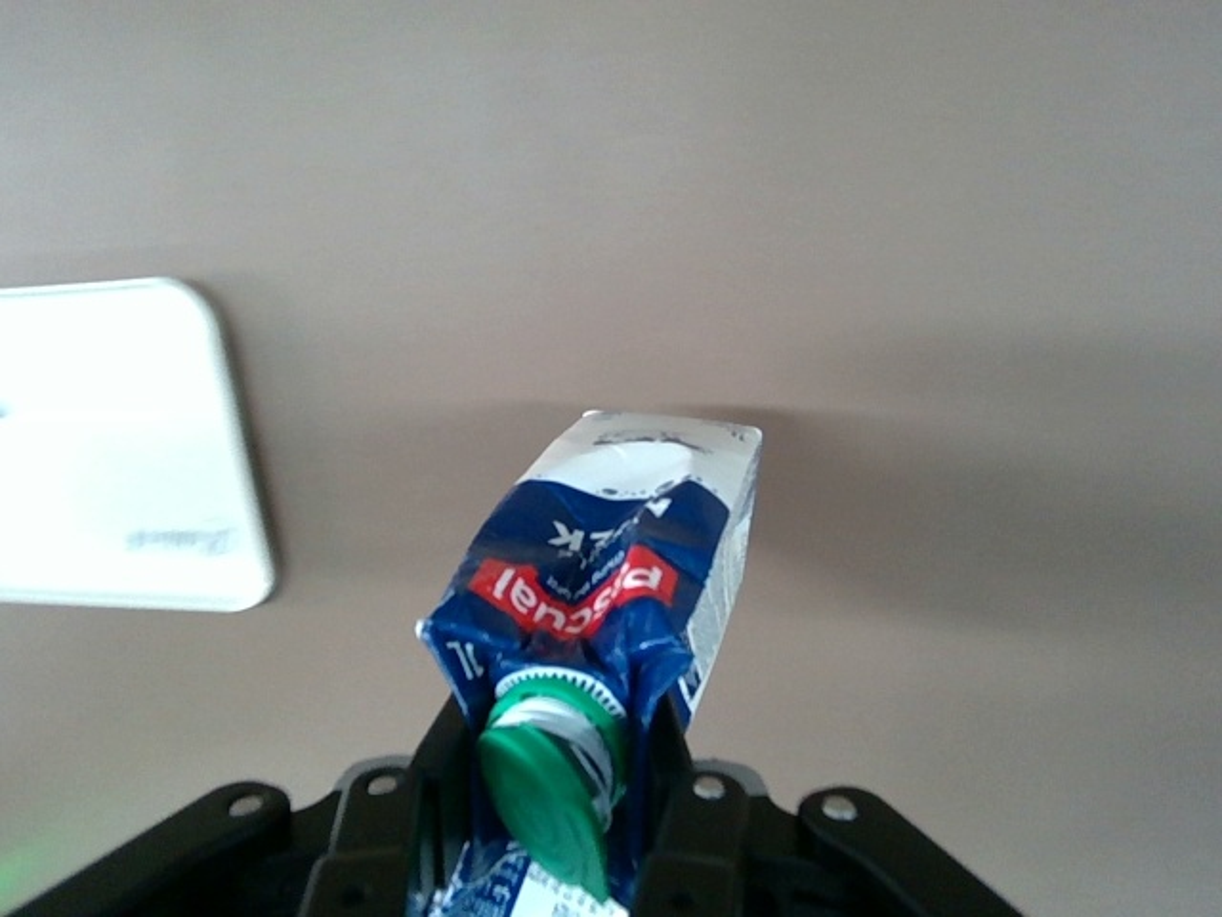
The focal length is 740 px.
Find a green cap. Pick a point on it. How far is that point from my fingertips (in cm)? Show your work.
Where the fingertips would meet: pixel (567, 730), depth ≈ 16.4 cm
Green cap: pixel (554, 746), depth ≈ 12.6 cm
Ahead = object depth - fingertip depth = 12.6 - 16.4 = -3.8 cm
Right of the fingertips ≈ 0.0 cm
Down from the fingertips ≈ -1.1 cm
Total distance = √(ahead² + right² + down²) = √((-3.8)² + 0.0² + (-1.1)²) = 4.0 cm
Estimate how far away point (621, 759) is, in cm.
13.2
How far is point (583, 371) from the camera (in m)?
0.403
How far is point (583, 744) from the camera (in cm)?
12.8
